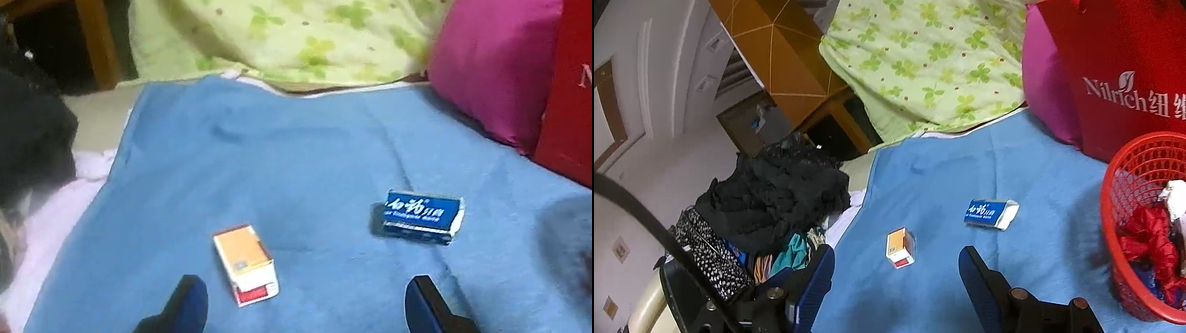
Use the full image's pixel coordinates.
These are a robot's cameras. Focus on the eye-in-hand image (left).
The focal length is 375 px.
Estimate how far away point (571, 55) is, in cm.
39.0
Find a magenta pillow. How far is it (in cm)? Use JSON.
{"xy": [494, 55], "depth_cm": 55.3}
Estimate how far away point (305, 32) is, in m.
0.964
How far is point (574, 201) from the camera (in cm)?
44.2
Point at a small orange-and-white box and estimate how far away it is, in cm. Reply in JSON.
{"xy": [245, 265], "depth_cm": 37.0}
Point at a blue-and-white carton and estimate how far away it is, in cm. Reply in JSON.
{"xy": [418, 216], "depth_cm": 40.5}
